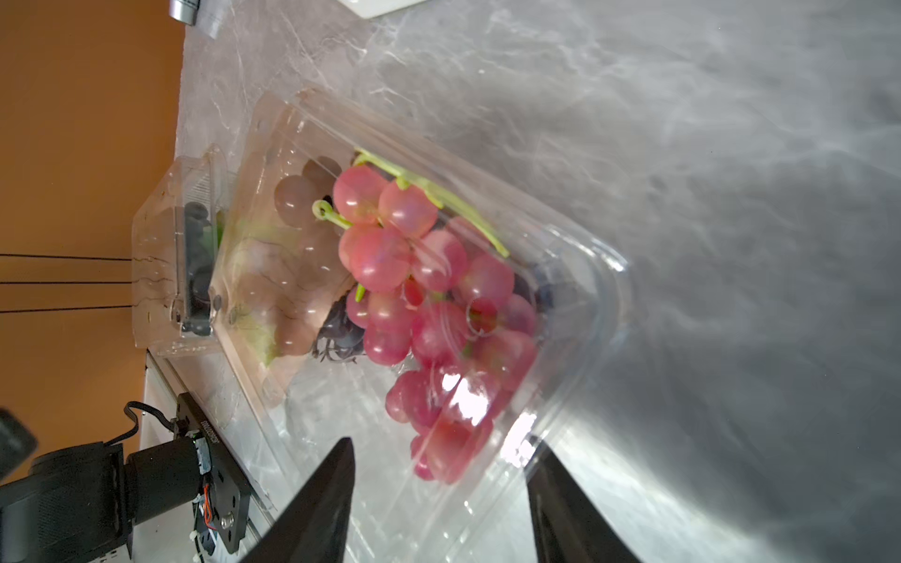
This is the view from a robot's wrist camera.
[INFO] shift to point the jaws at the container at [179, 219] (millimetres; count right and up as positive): [-177, +24]
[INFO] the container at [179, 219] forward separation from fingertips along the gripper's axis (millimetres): 142
